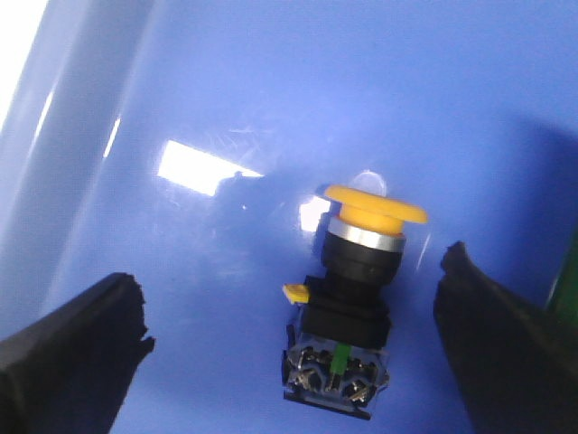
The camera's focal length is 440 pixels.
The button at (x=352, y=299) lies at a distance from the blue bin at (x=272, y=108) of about 8 cm.
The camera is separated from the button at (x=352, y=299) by 16 cm.
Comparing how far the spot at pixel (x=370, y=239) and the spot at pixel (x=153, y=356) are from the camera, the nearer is the spot at pixel (x=370, y=239).
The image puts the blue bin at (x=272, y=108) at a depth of 18 cm.
